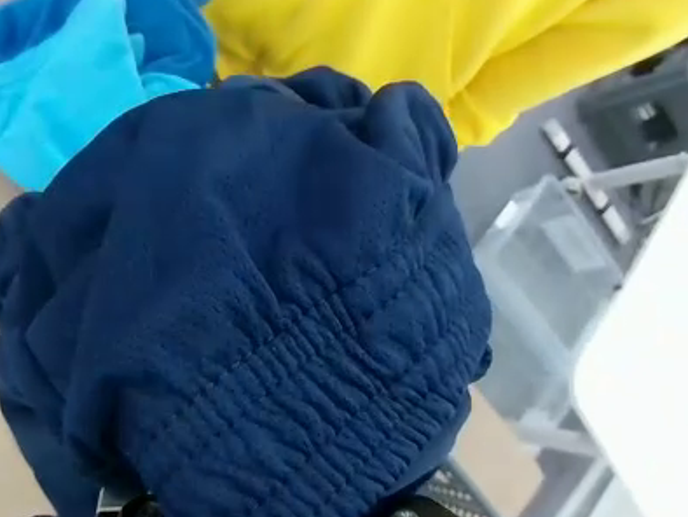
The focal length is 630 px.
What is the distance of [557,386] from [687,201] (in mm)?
982

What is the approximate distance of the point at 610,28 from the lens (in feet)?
1.836

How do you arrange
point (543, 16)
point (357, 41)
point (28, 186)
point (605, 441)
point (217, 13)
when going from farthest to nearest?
point (605, 441) > point (217, 13) > point (357, 41) > point (543, 16) > point (28, 186)

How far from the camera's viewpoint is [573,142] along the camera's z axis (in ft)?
6.799

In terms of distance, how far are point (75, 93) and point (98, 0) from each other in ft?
0.304

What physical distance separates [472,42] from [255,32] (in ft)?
0.836

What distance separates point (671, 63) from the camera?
1.792 metres

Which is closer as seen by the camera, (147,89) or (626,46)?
(147,89)

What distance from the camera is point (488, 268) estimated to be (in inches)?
67.57

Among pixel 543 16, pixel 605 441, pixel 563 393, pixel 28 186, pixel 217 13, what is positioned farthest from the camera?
pixel 563 393

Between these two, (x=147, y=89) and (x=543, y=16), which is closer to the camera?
(x=147, y=89)

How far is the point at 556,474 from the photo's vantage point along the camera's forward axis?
190.2cm

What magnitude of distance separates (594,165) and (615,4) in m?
1.696

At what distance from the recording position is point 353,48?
2.104ft

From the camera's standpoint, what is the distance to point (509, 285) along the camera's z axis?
173.2cm

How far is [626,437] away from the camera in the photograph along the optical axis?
837 millimetres

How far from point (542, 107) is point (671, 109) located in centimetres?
44.0

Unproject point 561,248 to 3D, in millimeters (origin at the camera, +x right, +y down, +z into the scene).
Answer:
(688, -32, 1938)

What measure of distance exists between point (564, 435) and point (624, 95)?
126.7cm

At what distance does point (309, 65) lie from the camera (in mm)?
685

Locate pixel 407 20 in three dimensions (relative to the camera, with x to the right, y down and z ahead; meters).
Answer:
(0.067, -0.232, 0.595)

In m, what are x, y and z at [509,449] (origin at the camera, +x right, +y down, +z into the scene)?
(0.205, 0.229, 0.736)

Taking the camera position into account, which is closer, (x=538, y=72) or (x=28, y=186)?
(x=28, y=186)
